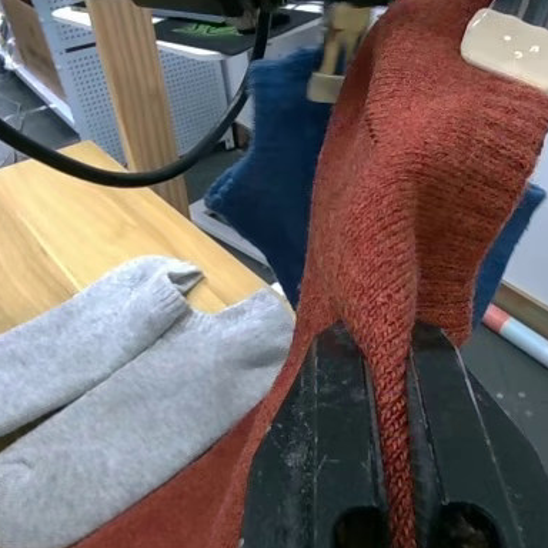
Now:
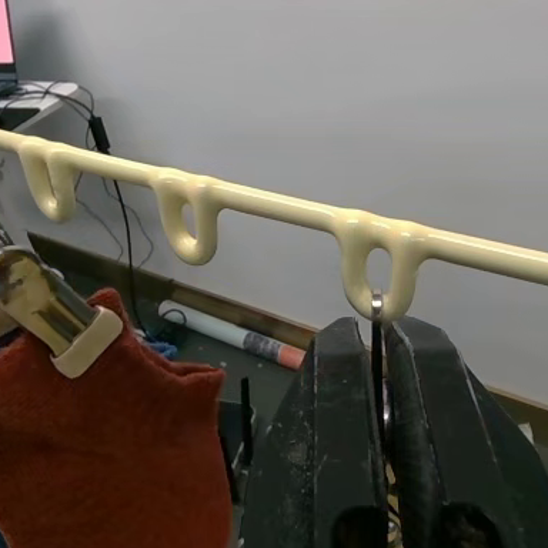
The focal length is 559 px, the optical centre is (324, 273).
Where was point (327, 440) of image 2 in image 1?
on the gripper
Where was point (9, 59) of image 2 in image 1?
out of view
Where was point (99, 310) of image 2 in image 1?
moved
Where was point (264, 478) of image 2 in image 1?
on the gripper
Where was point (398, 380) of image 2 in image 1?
on the gripper
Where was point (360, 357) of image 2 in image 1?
on the gripper
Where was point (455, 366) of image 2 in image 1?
on the gripper
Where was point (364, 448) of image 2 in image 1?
on the gripper
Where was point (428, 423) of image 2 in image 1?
on the gripper
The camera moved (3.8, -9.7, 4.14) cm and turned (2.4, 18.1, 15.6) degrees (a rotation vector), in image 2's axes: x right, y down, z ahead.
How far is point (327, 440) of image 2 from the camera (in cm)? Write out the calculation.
Same point in image 1: it moves with the camera, so can't triangulate
Depth by eye ≈ 6.6 cm
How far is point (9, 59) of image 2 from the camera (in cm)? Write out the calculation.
Same point in image 1: out of view, so can't triangulate
Depth by eye ≈ 100.8 cm
